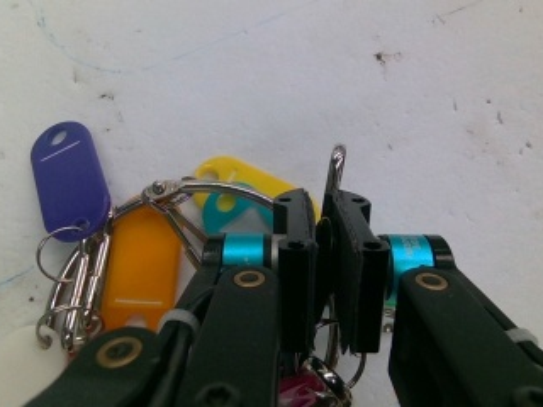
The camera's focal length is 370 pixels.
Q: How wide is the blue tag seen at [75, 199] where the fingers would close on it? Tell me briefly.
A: Maybe 2.1 centimeters.
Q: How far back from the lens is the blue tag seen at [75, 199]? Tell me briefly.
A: 11.8 centimeters, roughly.
